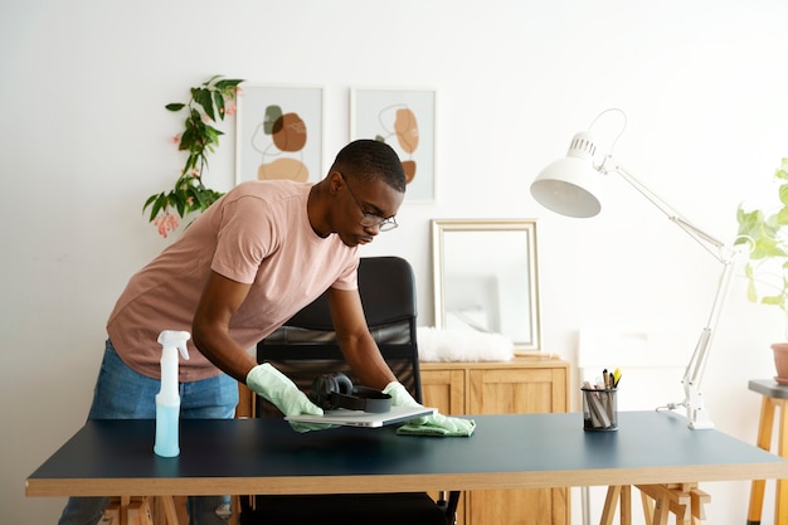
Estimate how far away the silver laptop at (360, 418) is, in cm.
173.5
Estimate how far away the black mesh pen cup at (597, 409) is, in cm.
194.9
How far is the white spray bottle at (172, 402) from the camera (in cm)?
164.7
